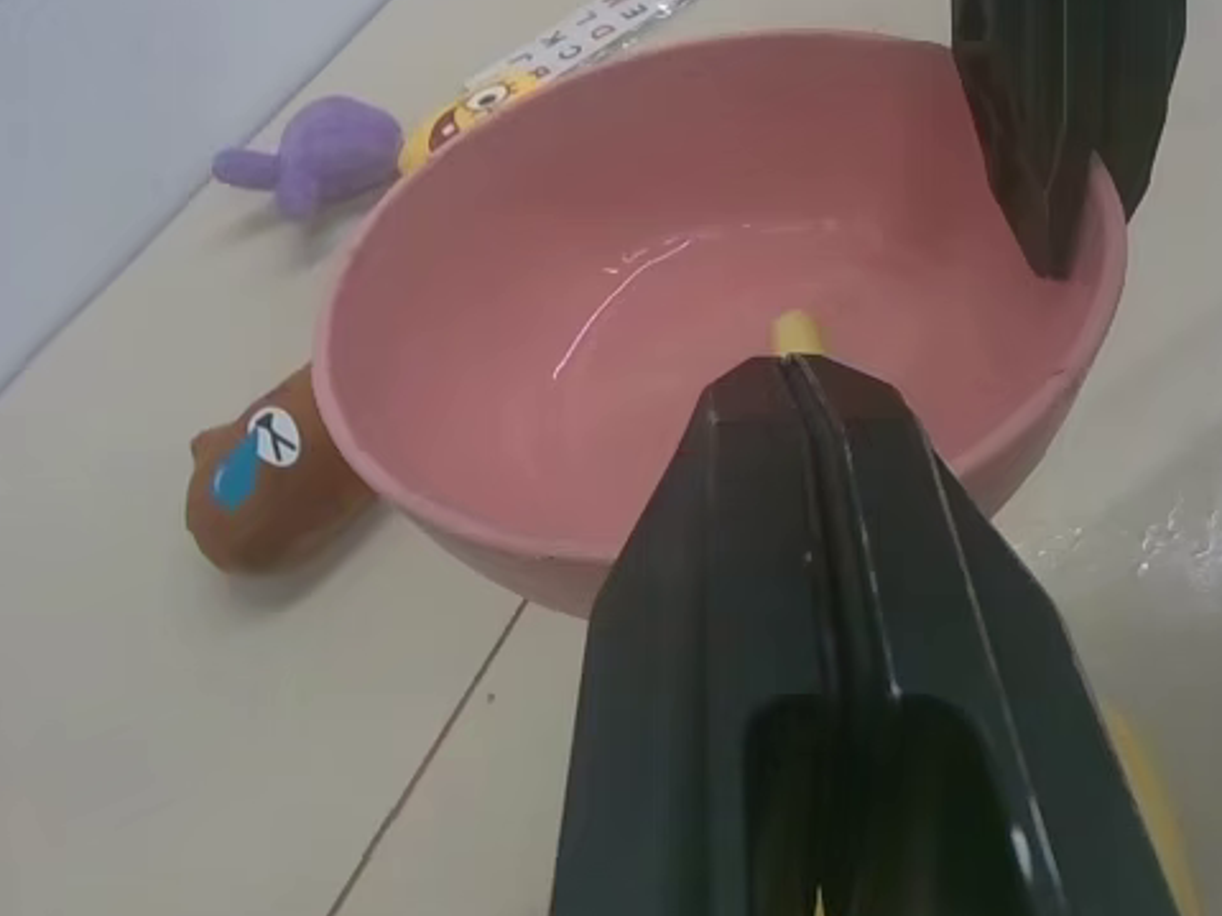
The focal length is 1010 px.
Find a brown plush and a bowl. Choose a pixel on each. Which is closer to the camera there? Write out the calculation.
Brown plush: at (264, 511), depth ≈ 38.3 cm
Bowl: at (542, 302), depth ≈ 19.8 cm
Compare the depths: 19.8 < 38.3
Closer to the camera: bowl
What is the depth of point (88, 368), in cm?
55.5
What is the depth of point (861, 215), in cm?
20.1
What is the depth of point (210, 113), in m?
0.655
